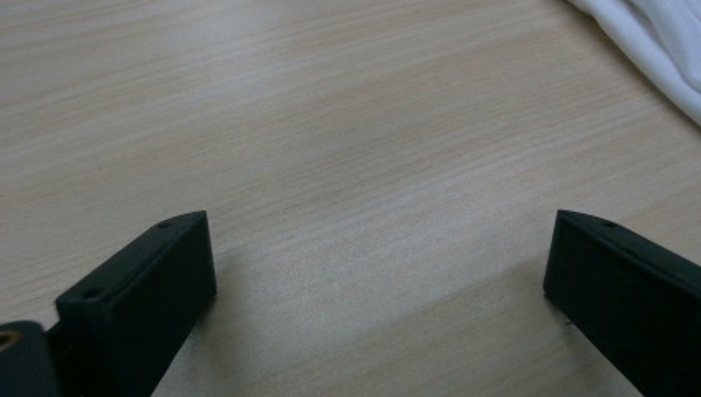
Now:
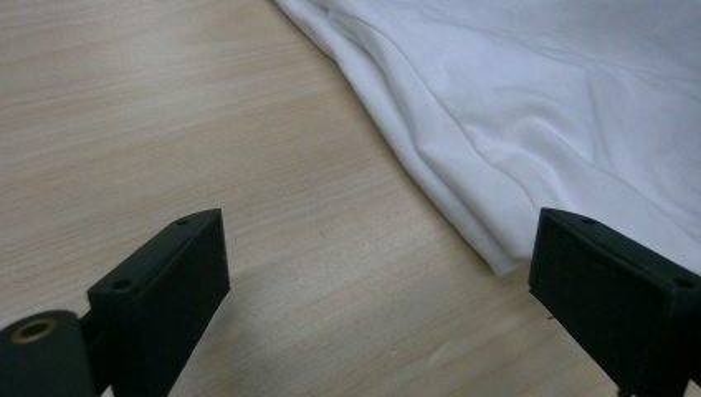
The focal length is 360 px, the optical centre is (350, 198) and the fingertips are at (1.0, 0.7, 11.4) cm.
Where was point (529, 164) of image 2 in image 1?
out of view
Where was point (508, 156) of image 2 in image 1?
out of view
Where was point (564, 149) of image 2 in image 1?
out of view
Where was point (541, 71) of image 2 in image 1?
out of view
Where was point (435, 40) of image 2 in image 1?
out of view
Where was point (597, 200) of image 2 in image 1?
out of view
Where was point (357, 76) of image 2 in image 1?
[601, 6]
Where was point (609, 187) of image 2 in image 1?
out of view
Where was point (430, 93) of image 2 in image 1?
[695, 17]
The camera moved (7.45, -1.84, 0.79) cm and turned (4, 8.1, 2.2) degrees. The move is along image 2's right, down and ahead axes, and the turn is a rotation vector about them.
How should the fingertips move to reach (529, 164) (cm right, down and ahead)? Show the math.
In image 1: out of view, so can't triangulate
Estimated depth ≈ 13.7 cm
Right of the camera = (x - centre x) * depth / focal length = (529 - 350) * 13.7 / 360 = 6.8 cm
Down from the camera = (y - centre y) * depth / focal length = (164 - 198) * 13.7 / 360 = -1.3 cm
Offset = (right, down, depth) - fingertips = (6.8, -1.3, 13.7) - (1.0, 0.7, 11.4) = (5.8, -2.0, 2.3) cm
Between the fingers? no
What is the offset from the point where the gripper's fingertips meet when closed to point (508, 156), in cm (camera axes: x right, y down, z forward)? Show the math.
In image 1: out of view, so can't triangulate
Estimated depth ≈ 14.1 cm
Right of the camera = (x - centre x) * depth / focal length = (508 - 350) * 14.1 / 360 = 6.2 cm
Down from the camera = (y - centre y) * depth / focal length = (156 - 198) * 14.1 / 360 = -1.6 cm
Offset = (right, down, depth) - fingertips = (6.2, -1.6, 14.1) - (1.0, 0.7, 11.4) = (5.2, -2.3, 2.7) cm
Between the fingers? no
